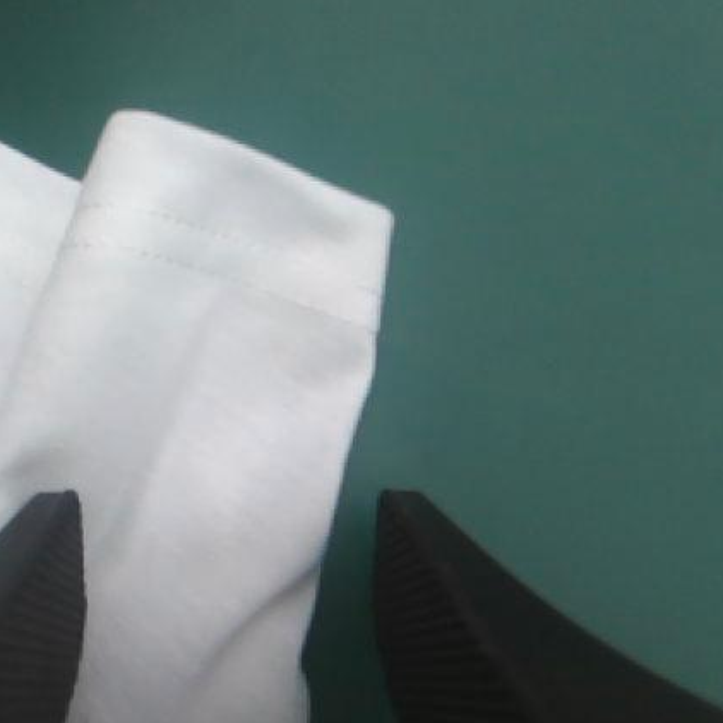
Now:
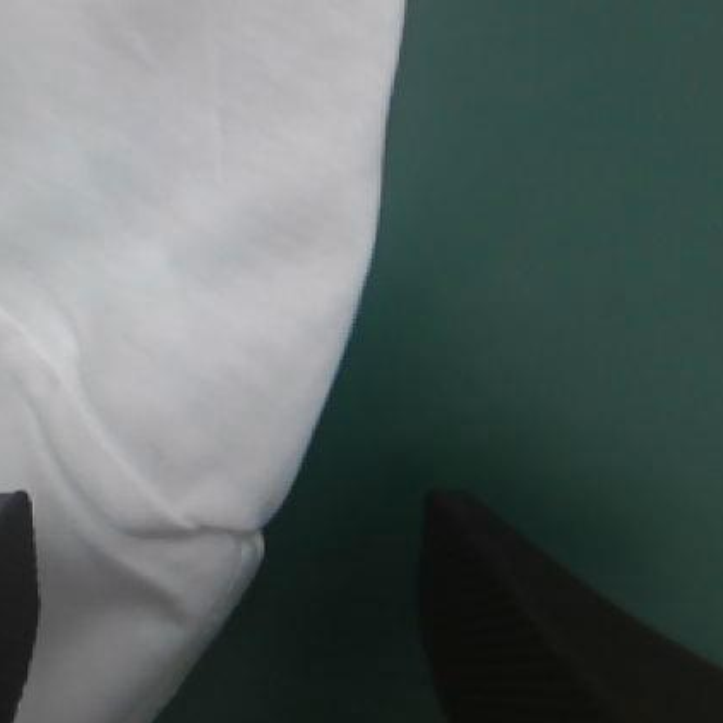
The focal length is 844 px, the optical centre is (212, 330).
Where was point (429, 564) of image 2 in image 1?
on the gripper
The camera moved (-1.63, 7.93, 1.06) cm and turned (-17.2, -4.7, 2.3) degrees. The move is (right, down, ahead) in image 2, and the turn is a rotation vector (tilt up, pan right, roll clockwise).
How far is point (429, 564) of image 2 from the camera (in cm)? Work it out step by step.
Same point in image 1: it moves with the camera, so can't triangulate
Estimated depth ≈ 11.6 cm
